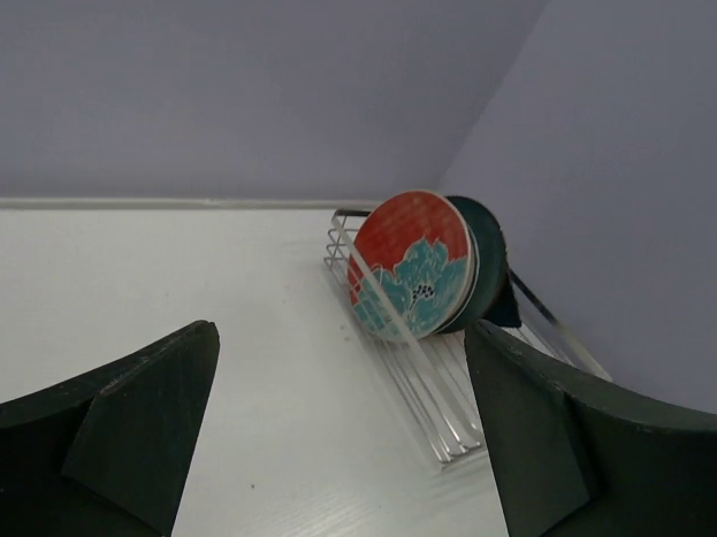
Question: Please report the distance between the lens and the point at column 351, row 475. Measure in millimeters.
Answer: 494 mm

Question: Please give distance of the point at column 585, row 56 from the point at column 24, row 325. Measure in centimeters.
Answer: 94.4 cm

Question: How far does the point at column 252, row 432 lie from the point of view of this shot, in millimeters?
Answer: 485 mm

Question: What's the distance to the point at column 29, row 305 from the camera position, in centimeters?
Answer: 48.8 cm

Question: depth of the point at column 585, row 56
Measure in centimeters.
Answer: 81.1 cm

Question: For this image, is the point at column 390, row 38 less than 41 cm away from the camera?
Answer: no

